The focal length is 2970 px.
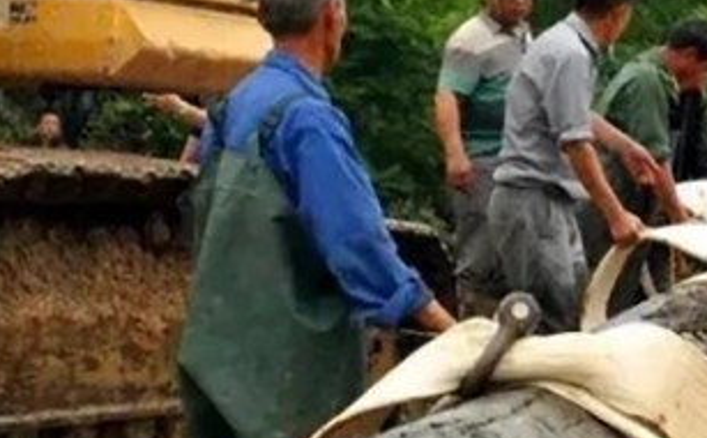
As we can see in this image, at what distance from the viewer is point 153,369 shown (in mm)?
10903

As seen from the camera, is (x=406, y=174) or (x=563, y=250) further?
(x=406, y=174)

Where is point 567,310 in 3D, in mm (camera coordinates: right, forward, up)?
(702, 9731, -298)

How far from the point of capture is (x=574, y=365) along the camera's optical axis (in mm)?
6313

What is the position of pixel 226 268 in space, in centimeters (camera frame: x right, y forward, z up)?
(-28, 650, -11)

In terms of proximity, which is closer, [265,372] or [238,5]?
[265,372]

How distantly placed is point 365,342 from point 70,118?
6.49 meters

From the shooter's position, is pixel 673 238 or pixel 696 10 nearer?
pixel 673 238

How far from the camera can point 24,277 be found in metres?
10.5

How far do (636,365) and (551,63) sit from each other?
10.6 ft

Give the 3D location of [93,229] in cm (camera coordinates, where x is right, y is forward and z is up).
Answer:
(-95, 1094, -4)

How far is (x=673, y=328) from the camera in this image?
8.16 m

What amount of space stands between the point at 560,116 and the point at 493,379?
10.4ft

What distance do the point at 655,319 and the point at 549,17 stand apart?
1693 cm

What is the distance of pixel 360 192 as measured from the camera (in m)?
6.30

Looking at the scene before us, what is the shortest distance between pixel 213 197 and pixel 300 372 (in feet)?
1.45

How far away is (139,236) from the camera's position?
11.2 metres

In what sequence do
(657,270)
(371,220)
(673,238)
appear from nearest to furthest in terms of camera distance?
(371,220)
(673,238)
(657,270)

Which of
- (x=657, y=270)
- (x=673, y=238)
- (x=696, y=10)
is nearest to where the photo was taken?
(x=673, y=238)

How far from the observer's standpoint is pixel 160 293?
1109 cm

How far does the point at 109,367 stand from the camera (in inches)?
422

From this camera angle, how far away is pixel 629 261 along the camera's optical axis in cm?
975

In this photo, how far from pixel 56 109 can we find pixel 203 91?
1.98 meters
